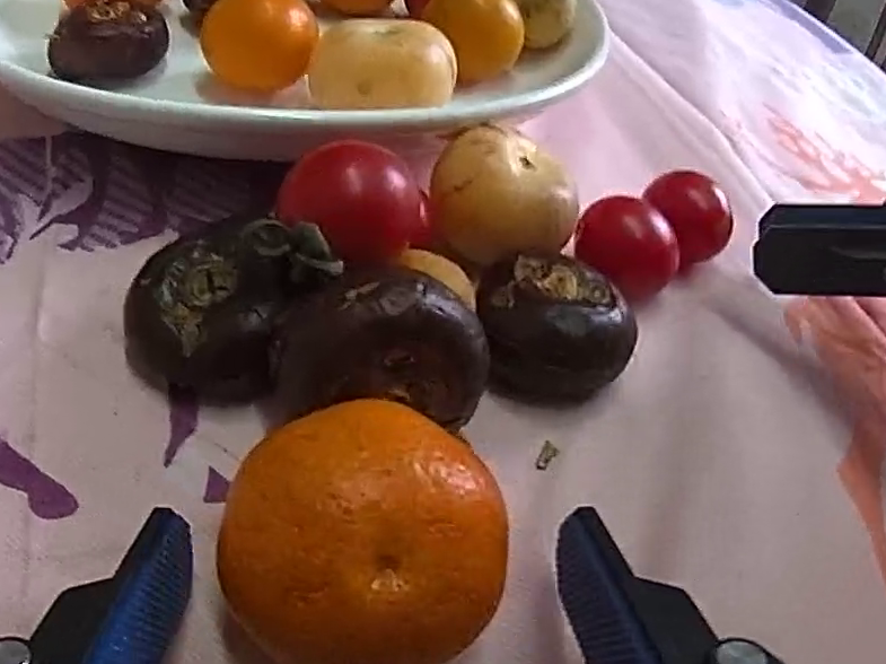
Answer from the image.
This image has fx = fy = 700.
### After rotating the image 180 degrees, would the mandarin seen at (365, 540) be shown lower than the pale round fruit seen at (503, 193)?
no

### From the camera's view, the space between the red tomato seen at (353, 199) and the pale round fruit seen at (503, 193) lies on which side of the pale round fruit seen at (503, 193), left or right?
left

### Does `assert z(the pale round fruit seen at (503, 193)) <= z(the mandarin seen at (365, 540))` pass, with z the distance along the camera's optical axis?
no

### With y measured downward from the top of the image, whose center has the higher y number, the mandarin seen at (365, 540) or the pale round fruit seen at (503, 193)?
the mandarin

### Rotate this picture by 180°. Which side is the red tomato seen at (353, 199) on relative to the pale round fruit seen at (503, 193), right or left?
right

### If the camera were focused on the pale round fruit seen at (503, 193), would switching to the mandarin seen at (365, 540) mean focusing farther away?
no

